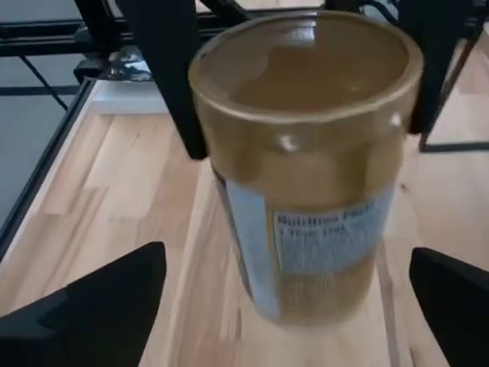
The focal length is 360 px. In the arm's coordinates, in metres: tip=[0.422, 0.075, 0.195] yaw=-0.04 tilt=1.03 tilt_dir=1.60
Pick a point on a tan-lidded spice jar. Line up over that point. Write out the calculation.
Tan-lidded spice jar: at (304, 164)
Going straight down, the gripper lands at: (291, 261)
Error right in the picture ≈ 0.004 m
Error up in the picture ≈ 0.001 m
Picture right, in the arm's axes = (cos(yaw), sin(yaw)) = (cos(-0.04), sin(-0.04)) = (0.999, -0.040)
Picture up, in the arm's axes = (-sin(yaw), cos(yaw)) = (0.040, 0.999)
Move = error right × picture right + error up × picture up = 0.004 × (0.999, -0.040) + 0.001 × (0.040, 0.999) = (0.004, 0.001) m
Goal = tip + move = (0.422, 0.075) + (0.004, 0.001) = (0.426, 0.076) m
Length of the move = √(0.004² + 0.001²) = 0.004 m
Lined up before the move (within 0.02 m)? 0.004 < 0.02, so yes
